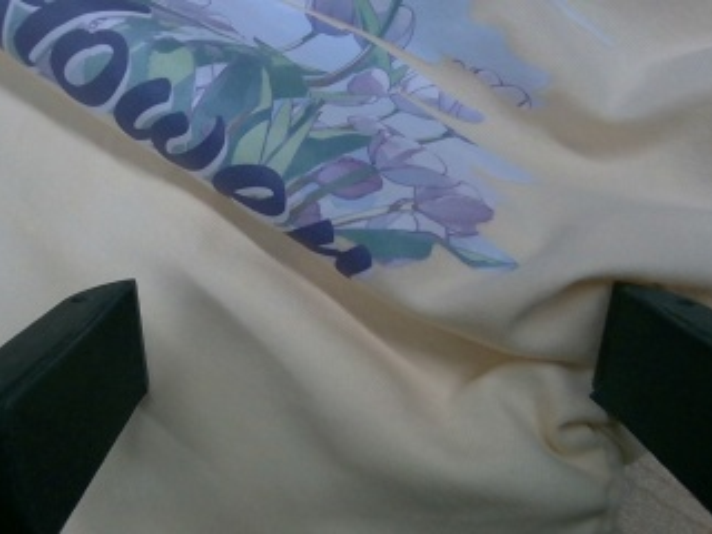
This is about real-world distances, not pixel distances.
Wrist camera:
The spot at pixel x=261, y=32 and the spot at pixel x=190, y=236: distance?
5.2 cm or so.
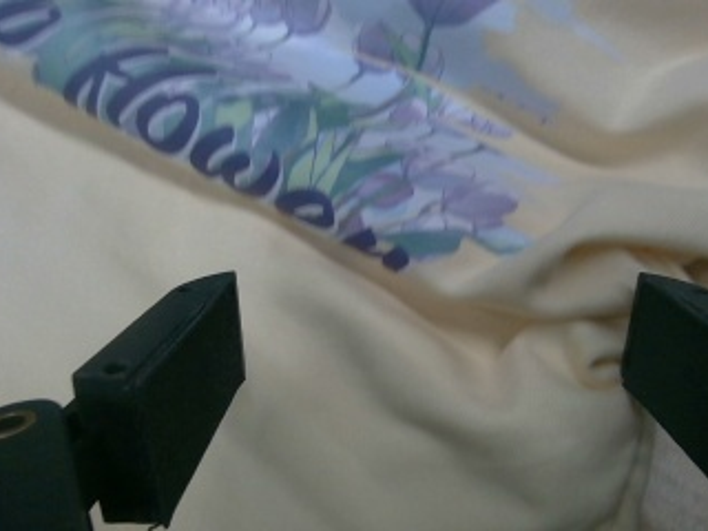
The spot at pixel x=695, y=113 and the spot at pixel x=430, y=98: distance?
7.5 cm or so.
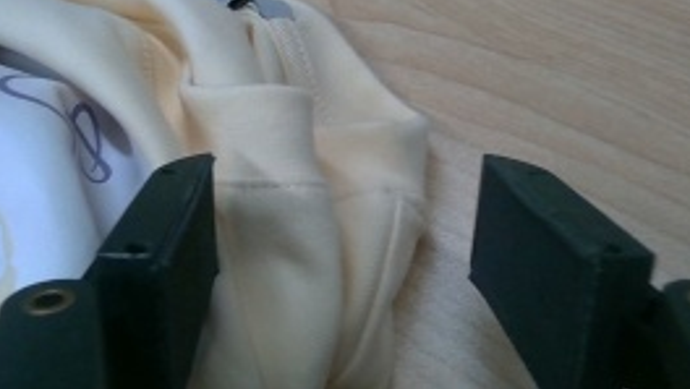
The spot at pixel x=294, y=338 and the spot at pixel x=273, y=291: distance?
0.8 cm or so.
